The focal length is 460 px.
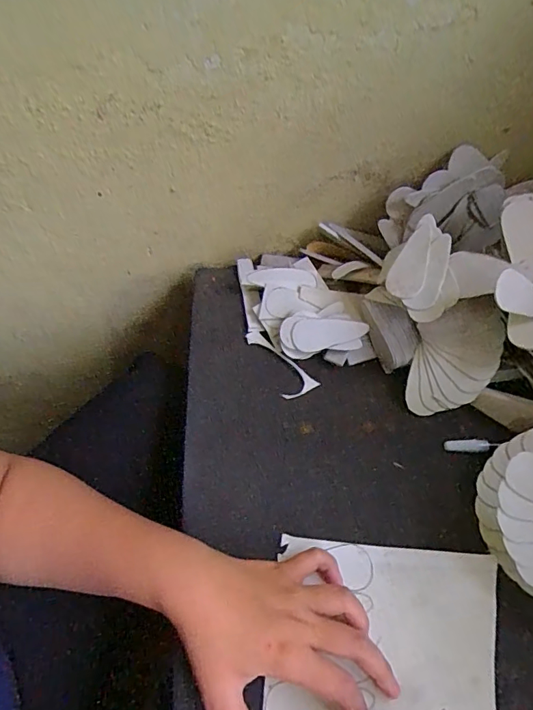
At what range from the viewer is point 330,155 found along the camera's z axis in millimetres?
437

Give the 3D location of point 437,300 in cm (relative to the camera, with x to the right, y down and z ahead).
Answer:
(14.3, -4.6, 38.5)

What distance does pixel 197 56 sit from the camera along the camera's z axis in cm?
35.0

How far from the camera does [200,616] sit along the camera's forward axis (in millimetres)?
294

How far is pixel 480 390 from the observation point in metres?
0.41

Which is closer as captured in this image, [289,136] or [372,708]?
[372,708]

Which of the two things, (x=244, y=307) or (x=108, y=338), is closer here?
(x=244, y=307)

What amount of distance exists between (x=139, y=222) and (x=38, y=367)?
0.32m

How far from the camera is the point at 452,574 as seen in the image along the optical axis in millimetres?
344

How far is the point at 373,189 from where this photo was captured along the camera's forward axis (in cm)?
47.1

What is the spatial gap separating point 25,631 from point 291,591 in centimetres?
17.9

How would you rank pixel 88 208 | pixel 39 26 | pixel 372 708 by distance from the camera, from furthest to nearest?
pixel 88 208 → pixel 39 26 → pixel 372 708

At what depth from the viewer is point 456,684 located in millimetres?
308

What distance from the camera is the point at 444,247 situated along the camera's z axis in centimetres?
39.1

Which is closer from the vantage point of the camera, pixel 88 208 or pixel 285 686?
pixel 285 686

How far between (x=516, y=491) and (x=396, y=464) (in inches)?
3.77

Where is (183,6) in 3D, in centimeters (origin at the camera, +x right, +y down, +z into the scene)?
(-5.8, -24.2, 31.9)

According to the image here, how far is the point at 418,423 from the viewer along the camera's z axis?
417 mm

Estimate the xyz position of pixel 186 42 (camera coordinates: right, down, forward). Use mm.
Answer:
(-59, -233, 342)

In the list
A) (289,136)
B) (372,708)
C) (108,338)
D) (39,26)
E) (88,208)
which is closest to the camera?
(372,708)

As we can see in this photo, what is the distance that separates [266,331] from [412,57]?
263 mm

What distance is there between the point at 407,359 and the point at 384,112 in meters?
0.22

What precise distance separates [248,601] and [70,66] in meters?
0.41
